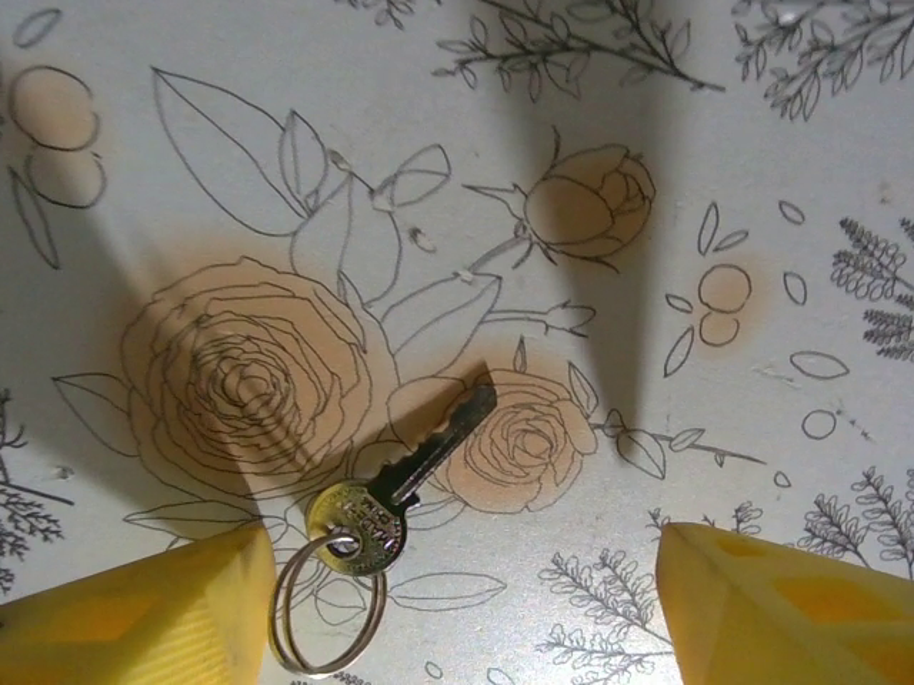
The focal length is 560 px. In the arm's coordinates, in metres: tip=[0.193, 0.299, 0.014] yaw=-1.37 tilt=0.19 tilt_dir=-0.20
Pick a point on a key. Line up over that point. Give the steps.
Key: pixel (412, 468)
Going straight down, the gripper lands at: (466, 543)
Error right in the picture ≈ -0.009 m
Error up in the picture ≈ 0.017 m
Picture right, in the arm's axes = (cos(yaw), sin(yaw)) = (cos(-1.37), sin(-1.37)) = (0.199, -0.980)
Picture up, in the arm's axes = (-sin(yaw), cos(yaw)) = (0.980, 0.199)
Move = error right × picture right + error up × picture up = -0.009 × (0.199, -0.980) + 0.017 × (0.980, 0.199) = (0.015, 0.012) m
Goal = tip + move = (0.193, 0.299) + (0.015, 0.012) = (0.208, 0.311) m
Distance to move = √(0.015² + 0.012²) = 0.019 m
Lined up already (within 0.02 m)? 0.019 < 0.02, so yes
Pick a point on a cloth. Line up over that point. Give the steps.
Cloth: pixel (686, 171)
Going straight down, the gripper lands at: (466, 543)
Error right in the picture ≈ 0.033 m
Error up in the picture ≈ 0.061 m
Picture right, in the arm's axes = (cos(yaw), sin(yaw)) = (cos(-1.37), sin(-1.37)) = (0.199, -0.980)
Picture up, in the arm's axes = (-sin(yaw), cos(yaw)) = (0.980, 0.199)
Move = error right × picture right + error up × picture up = 0.033 × (0.199, -0.980) + 0.061 × (0.980, 0.199) = (0.066, -0.020) m
Goal = tip + move = (0.193, 0.299) + (0.066, -0.020) = (0.259, 0.279) m
Distance to move = √(0.066² + (-0.020)²) = 0.069 m
Lined up already (within 0.02 m)? 0.069 ≥ 0.02, so no
